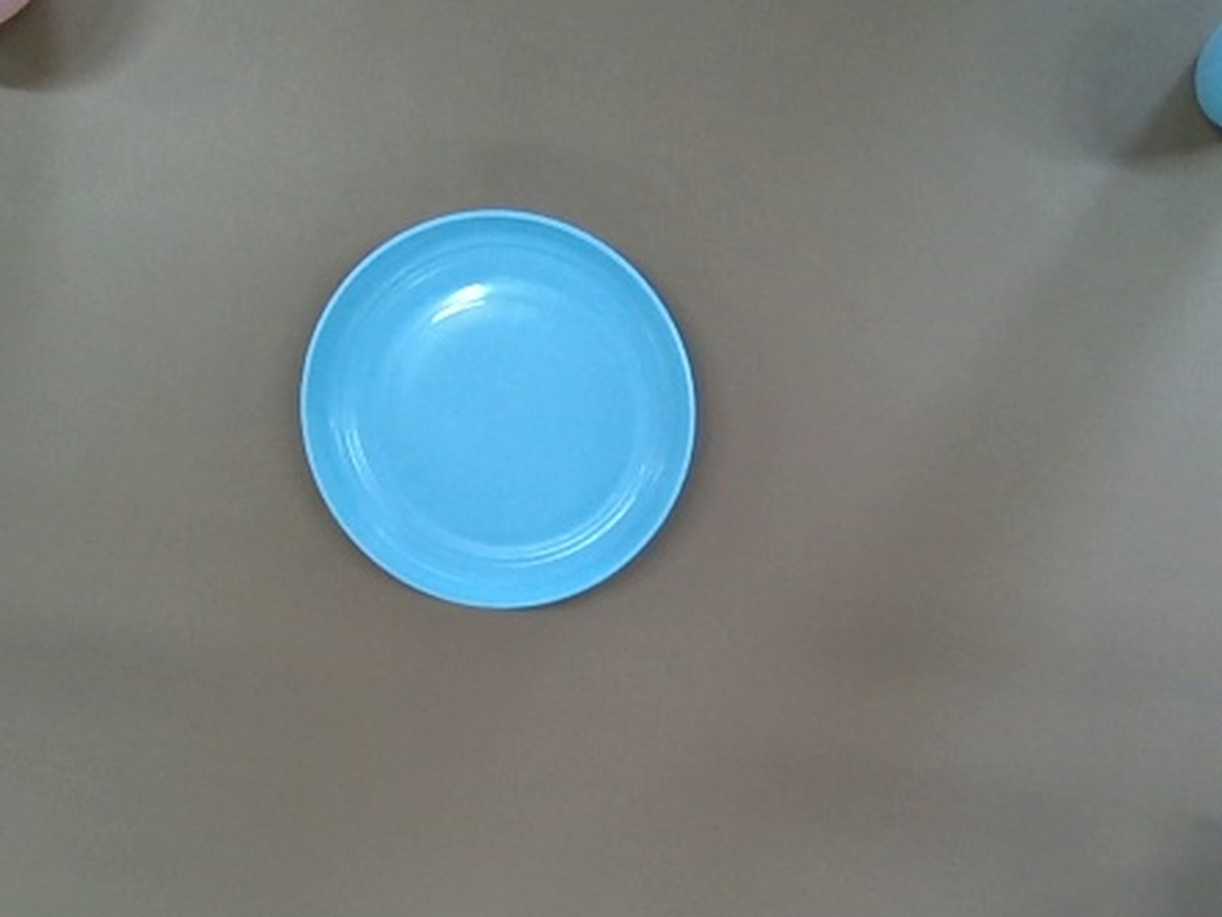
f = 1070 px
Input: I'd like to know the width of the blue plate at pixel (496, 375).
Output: 198 millimetres
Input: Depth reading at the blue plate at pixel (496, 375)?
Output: 548 millimetres
